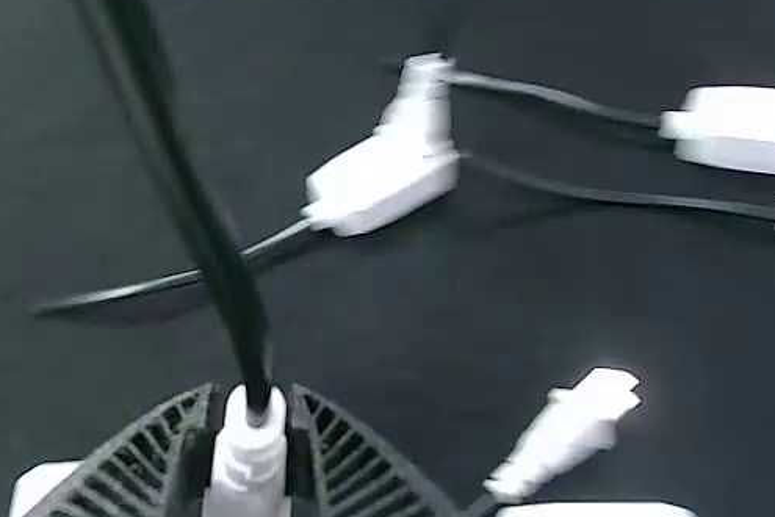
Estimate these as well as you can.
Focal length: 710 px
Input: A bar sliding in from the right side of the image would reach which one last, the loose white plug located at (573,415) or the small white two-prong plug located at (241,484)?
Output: the small white two-prong plug
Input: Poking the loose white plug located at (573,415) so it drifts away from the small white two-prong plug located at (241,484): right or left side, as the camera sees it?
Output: left
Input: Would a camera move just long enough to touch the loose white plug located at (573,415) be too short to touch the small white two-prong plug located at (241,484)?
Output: no
